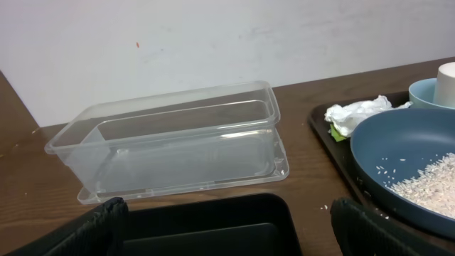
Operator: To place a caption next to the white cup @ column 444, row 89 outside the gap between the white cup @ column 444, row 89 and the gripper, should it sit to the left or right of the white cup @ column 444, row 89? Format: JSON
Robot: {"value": "right"}
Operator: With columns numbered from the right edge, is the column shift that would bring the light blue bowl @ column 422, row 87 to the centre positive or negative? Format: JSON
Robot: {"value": "positive"}
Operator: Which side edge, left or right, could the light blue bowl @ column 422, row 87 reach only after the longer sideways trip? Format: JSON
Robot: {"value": "left"}
